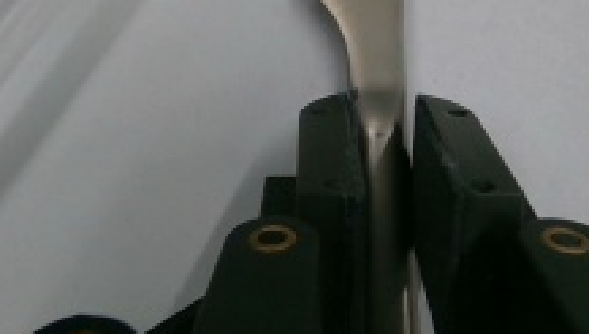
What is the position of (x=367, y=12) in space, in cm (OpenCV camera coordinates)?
(1.3, -2.8, 10.4)

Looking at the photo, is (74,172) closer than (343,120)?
No

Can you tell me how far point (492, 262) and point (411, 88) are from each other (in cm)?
3.9

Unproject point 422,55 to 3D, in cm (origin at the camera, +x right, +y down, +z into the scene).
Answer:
(2.5, -2.2, 11.3)

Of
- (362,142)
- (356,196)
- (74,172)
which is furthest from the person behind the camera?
(74,172)

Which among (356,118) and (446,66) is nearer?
(356,118)

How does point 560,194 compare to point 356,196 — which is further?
point 560,194

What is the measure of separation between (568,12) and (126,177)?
9.6cm

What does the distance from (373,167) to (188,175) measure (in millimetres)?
39

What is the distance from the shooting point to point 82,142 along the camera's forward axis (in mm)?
118

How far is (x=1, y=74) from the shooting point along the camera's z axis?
0.407ft

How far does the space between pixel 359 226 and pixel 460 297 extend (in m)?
0.015

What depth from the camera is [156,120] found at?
0.118 m

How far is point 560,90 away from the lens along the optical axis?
0.113m

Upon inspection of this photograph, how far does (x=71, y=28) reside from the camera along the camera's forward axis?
12.7 cm

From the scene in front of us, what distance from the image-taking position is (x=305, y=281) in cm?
6.2

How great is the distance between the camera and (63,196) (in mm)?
114

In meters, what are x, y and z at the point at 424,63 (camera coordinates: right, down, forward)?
(0.026, -0.020, 0.112)

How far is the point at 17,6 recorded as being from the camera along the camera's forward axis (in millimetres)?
129

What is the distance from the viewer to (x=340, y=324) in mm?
76

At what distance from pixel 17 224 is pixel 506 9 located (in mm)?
106

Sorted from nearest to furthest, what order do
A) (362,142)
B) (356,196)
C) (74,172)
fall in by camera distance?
(356,196), (362,142), (74,172)

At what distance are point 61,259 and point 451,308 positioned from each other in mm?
72
